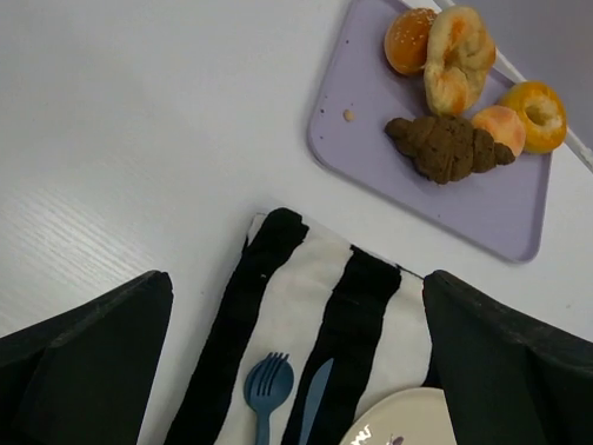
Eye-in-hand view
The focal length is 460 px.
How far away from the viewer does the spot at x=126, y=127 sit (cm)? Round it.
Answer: 36 cm.
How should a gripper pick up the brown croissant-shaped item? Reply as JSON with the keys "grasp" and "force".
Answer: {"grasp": "close the jaws across its thick middle", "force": "gentle"}
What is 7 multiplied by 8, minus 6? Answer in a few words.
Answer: It is 50.
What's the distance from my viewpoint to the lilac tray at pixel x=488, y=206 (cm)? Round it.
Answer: 51 cm.
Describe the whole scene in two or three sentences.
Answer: A lilac tray holding several bread-like items sits on a white surface. Nearby, blue utensils lie on a black and white striped cloth, with part of a pale round plate beside them. Two dark gripper jaws reach in from the lower left and right.
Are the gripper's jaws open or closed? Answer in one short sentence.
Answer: The gripper is open.
